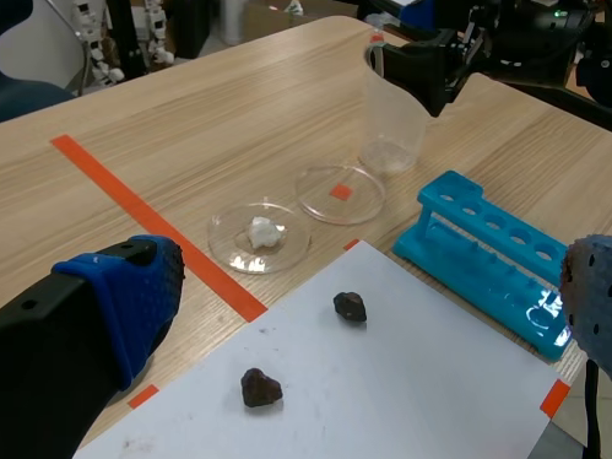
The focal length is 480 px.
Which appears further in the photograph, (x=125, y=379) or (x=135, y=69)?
(x=135, y=69)

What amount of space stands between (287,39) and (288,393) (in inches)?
23.44

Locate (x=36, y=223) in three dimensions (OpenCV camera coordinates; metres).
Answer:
(-0.238, -0.004, 0.438)

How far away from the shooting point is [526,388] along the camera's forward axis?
1.122ft

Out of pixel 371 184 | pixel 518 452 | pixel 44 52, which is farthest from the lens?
pixel 44 52

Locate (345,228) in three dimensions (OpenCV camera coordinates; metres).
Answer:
(0.038, 0.000, 0.458)

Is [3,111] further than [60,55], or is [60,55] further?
[60,55]

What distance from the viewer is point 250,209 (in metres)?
0.470

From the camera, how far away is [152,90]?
2.046 feet

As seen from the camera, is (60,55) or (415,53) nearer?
(415,53)

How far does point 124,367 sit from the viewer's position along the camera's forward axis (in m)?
0.095

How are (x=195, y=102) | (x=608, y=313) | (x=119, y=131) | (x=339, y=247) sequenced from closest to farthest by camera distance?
1. (x=608, y=313)
2. (x=339, y=247)
3. (x=119, y=131)
4. (x=195, y=102)

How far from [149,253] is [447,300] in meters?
0.339

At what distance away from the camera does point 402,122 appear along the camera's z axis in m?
0.481

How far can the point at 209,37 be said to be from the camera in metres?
2.508

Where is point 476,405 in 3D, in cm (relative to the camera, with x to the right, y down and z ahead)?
(12.2, 12.6, 33.0)

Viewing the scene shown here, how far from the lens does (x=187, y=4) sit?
218.1cm

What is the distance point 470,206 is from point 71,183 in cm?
37.2

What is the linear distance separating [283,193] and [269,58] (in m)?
0.307

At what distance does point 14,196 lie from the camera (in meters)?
0.462

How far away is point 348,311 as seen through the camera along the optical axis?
0.371 metres

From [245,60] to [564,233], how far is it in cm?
47.9

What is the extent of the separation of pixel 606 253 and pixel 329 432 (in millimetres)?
259
